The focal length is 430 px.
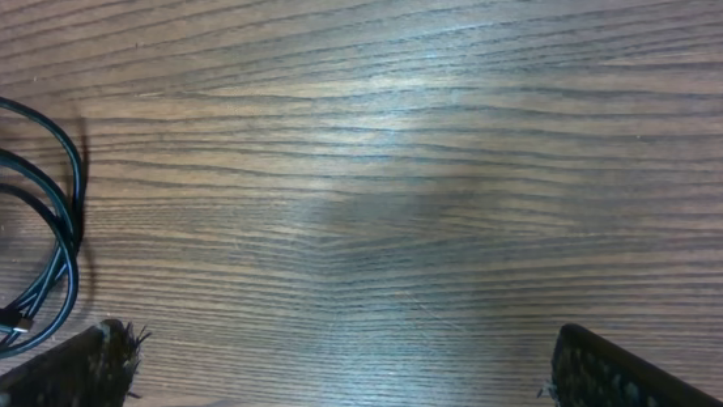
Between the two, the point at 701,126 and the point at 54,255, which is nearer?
the point at 701,126

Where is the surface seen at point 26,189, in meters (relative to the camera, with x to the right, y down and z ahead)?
(-0.186, -0.008, 0.228)

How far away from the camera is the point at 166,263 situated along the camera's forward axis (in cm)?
22.2

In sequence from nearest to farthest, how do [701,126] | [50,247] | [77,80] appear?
1. [701,126]
2. [77,80]
3. [50,247]

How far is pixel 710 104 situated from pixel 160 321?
0.903 feet

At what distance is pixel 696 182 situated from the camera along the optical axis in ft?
0.574

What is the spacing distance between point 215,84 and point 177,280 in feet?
0.342

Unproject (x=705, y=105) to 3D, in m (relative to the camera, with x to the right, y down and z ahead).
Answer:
(0.136, -0.039, 0.169)

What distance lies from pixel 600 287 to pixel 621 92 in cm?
8.3

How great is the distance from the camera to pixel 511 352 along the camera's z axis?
200mm

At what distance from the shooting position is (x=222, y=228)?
0.699ft

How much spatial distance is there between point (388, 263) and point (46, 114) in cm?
19.7

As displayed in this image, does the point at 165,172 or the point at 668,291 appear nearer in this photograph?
the point at 668,291

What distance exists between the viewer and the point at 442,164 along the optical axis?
0.190m

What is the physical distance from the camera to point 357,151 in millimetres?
195

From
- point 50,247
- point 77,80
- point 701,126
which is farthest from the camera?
point 50,247

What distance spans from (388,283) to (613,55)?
0.136m

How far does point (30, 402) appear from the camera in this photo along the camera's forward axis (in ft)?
0.215

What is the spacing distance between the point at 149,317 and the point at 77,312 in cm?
4.6

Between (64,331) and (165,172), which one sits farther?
(64,331)

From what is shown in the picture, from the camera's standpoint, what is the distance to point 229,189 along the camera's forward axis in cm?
20.9

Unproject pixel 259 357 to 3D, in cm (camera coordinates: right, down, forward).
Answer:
(-5.4, 8.1, 22.3)

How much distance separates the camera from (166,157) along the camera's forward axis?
0.693 ft
